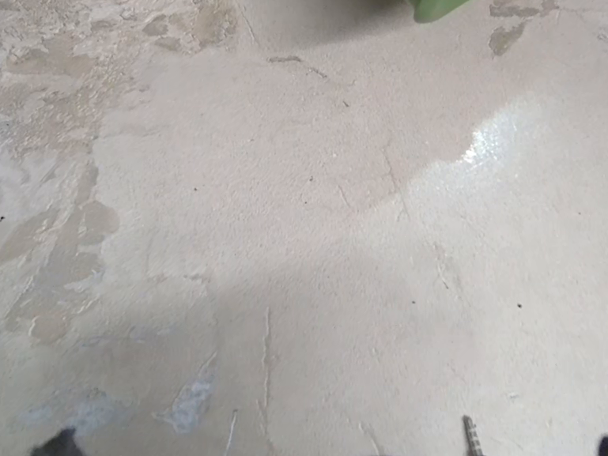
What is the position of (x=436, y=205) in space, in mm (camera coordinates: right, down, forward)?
(65, -11, 254)

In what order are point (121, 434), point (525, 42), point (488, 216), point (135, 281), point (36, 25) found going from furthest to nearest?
point (525, 42) > point (36, 25) > point (488, 216) > point (135, 281) > point (121, 434)

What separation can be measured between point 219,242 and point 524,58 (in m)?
0.20

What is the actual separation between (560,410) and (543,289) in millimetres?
49

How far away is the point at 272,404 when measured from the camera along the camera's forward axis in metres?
0.22

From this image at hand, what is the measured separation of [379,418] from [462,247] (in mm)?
81

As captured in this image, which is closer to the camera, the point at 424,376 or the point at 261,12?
the point at 424,376

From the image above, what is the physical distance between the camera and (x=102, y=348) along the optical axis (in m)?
0.22

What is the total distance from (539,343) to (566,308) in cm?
2.2

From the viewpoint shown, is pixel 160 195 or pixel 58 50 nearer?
pixel 160 195

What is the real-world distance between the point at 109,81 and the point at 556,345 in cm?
24.1

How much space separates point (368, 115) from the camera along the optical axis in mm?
270

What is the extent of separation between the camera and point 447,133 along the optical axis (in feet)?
0.89

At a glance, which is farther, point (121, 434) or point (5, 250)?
point (5, 250)

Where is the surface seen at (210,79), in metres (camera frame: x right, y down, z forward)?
(-0.047, -0.072, 0.271)

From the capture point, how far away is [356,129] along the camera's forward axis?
26.7cm

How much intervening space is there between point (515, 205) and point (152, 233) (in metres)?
0.17

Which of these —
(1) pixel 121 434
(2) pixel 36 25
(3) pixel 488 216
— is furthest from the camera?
(2) pixel 36 25

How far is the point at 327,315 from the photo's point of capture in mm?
232

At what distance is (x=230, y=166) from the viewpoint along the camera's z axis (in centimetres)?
25.4

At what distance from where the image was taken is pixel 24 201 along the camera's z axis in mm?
241

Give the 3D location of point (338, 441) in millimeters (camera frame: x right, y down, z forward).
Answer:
(14, 75, 214)

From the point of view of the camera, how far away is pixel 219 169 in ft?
0.83
